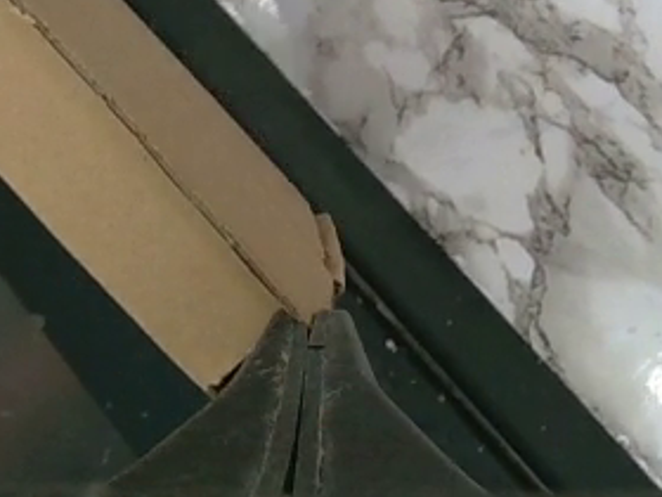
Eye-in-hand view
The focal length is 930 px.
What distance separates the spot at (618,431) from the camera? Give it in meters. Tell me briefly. It's 0.311 m away.
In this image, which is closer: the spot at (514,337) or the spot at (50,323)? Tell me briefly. It's the spot at (514,337).
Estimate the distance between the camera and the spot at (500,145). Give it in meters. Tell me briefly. The camera is 0.320 m from the spot at (500,145).
